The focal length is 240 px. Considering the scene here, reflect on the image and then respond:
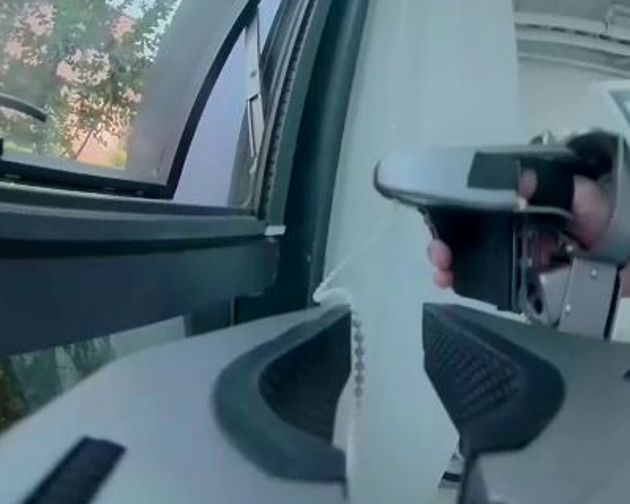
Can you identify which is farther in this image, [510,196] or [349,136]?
[349,136]

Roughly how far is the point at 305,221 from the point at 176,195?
0.28 metres

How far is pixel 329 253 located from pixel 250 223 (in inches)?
4.71

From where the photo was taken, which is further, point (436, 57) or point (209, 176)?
point (209, 176)

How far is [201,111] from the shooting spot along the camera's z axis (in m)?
0.36

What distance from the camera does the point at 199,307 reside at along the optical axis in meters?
0.25

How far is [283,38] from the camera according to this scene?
28.8 cm

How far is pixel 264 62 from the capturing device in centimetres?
30.9

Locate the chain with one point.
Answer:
[357,356]

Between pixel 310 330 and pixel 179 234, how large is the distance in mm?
163

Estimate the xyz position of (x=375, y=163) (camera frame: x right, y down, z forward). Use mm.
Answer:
(74, -113, 284)

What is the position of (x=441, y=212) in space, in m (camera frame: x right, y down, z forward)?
(0.076, -0.022, 0.129)

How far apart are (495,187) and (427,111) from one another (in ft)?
0.71

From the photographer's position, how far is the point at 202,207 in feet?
0.75

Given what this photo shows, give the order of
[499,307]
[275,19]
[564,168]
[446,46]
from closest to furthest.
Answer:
[564,168], [499,307], [446,46], [275,19]

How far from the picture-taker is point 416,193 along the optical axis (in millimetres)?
110

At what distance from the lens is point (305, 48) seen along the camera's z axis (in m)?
0.23

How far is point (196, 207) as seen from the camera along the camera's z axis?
0.736 feet
